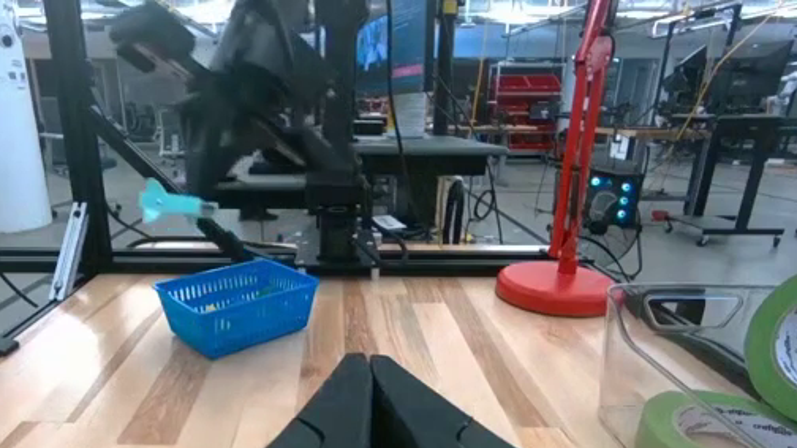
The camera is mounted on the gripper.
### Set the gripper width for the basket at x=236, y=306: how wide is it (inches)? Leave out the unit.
6.1

